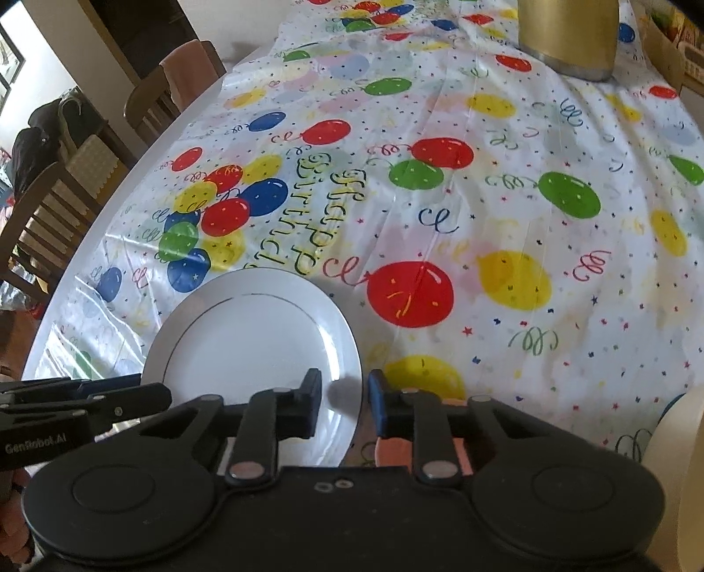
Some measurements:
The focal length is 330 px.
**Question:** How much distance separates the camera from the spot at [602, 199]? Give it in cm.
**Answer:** Approx. 18.1 cm

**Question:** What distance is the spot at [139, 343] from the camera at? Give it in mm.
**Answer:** Approx. 231 mm

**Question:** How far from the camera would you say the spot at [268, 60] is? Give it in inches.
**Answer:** Approx. 15.9 in

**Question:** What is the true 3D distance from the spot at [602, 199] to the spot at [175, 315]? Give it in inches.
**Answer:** Approx. 12.8 in

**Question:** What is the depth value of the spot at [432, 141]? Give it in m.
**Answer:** Approx. 0.244 m

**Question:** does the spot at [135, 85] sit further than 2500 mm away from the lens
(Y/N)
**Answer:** N

